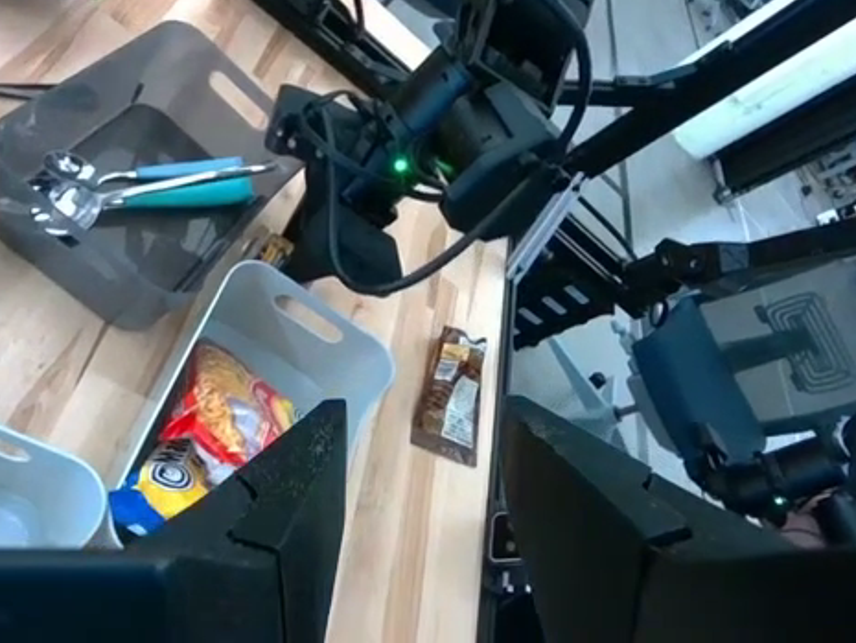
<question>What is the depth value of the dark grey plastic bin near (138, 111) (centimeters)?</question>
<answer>46.6 cm.</answer>
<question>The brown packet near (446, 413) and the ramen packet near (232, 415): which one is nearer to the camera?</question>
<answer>The ramen packet.</answer>
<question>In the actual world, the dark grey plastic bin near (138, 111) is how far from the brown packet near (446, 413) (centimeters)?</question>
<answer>36.3 cm.</answer>
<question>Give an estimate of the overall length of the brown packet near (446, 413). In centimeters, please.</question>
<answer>11.9 cm.</answer>
